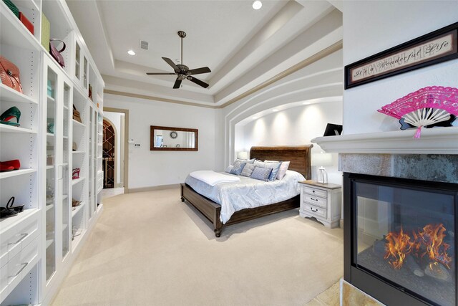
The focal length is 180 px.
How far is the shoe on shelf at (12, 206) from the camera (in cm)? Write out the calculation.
Edge pixels: (8, 199), (22, 211)
Actual size: about 12.2 cm
Size in pixels = sqrt((22 - 8)^2 + (211 - 199)^2) = 18 px
Distance = focal length * actual size / size in pixels = 180 * 12.2 / 18 = 122.0 cm
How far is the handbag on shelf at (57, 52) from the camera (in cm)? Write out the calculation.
Edge pixels: (62, 40), (61, 67)
Actual size: about 23.5 cm
Size in pixels = sqrt((62 - 61)^2 + (67 - 40)^2) = 27 px
Distance = focal length * actual size / size in pixels = 180 * 23.5 / 27 = 156.7 cm
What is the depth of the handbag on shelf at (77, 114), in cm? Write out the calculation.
Edge pixels: (74, 104), (77, 121)
Actual size: about 20.7 cm
Size in pixels = sqrt((77 - 74)^2 + (121 - 104)^2) = 17 px
Distance = focal length * actual size / size in pixels = 180 * 20.7 / 17 = 219.2 cm
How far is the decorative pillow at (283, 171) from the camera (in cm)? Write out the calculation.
Edge pixels: (286, 161), (279, 179)
Actual size: about 38.2 cm
Size in pixels = sqrt((286 - 279)^2 + (179 - 161)^2) = 19 px
Distance = focal length * actual size / size in pixels = 180 * 38.2 / 19 = 361.9 cm
